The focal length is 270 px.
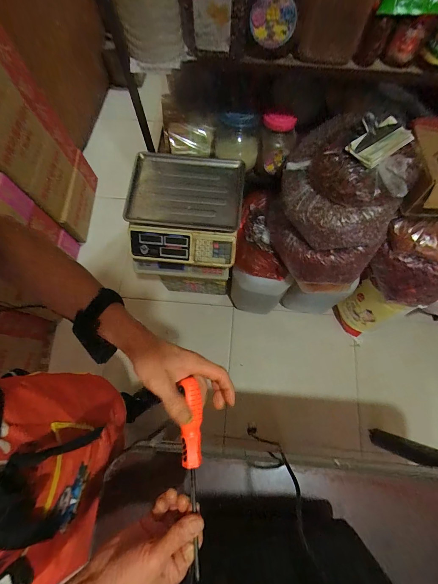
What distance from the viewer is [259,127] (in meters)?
0.91

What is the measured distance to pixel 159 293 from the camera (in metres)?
1.39

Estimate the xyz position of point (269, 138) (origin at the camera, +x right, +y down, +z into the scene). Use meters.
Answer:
(0.175, -0.535, 0.955)

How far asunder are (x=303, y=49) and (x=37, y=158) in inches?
39.07

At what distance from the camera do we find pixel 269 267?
942mm

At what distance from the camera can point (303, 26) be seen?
71.4cm

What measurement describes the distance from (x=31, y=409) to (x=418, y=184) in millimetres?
958

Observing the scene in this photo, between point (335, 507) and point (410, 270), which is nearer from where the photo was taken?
point (335, 507)

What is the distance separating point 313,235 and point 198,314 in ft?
2.61

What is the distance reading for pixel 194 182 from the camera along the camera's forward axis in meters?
0.83

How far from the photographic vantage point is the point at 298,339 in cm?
141.9

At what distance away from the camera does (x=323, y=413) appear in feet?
4.10

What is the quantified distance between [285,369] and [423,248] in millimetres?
837

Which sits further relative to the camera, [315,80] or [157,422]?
[157,422]

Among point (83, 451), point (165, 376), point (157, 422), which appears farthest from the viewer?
point (157, 422)

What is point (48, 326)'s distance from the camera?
1.26 meters

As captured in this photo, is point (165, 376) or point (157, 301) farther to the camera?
point (157, 301)

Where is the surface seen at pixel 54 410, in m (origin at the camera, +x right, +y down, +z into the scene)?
(-0.267, 0.192, 0.445)

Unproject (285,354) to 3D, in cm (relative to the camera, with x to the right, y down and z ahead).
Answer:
(34.3, 32.3, 140.8)

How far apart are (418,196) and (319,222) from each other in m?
0.27

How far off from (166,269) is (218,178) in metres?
0.35

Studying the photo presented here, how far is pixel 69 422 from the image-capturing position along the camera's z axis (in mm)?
463

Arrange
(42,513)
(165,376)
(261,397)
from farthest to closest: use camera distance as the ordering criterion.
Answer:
1. (261,397)
2. (42,513)
3. (165,376)
